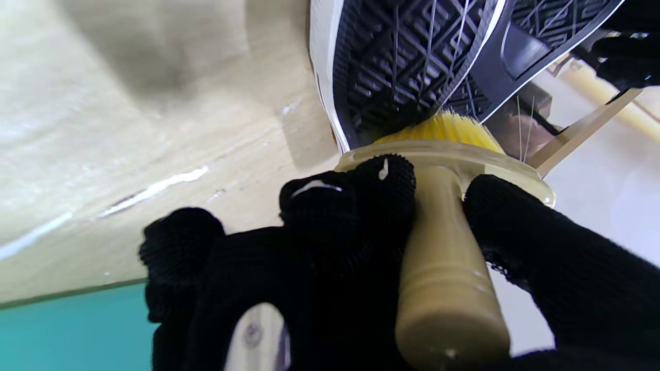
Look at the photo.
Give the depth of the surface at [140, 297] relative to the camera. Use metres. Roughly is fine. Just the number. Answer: 0.21
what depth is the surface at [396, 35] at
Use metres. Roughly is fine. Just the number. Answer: 0.11
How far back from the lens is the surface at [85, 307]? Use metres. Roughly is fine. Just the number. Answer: 0.18
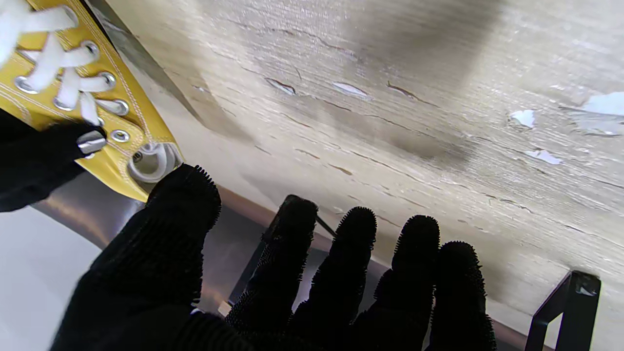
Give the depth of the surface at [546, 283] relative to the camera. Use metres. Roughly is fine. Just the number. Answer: 0.20
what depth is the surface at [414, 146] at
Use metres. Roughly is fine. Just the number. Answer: 0.14
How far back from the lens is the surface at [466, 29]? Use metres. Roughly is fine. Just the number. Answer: 0.08
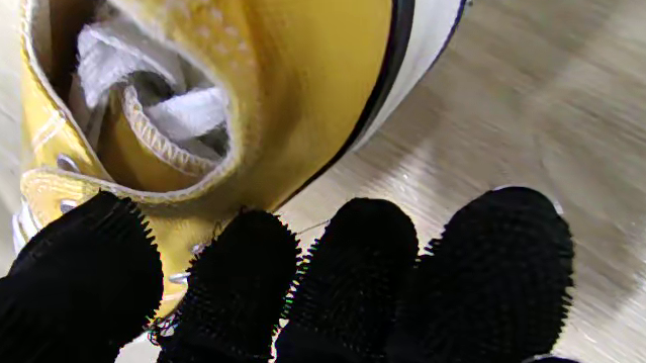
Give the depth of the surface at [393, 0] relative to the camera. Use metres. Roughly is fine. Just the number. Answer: 0.08
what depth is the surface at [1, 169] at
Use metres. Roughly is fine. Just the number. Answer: 0.31
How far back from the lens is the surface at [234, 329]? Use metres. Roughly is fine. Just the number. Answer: 0.10
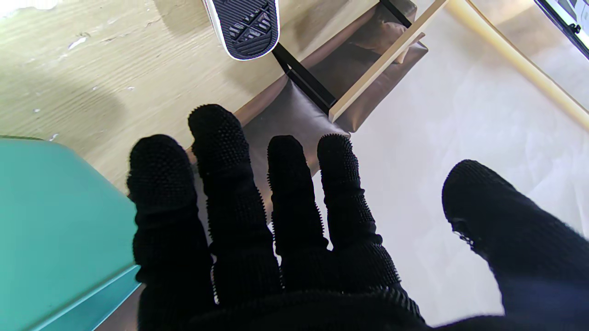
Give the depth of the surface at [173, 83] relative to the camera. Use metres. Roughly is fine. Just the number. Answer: 0.31
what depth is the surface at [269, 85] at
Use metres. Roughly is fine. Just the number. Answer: 0.58
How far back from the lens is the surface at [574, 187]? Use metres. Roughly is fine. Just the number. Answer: 0.72
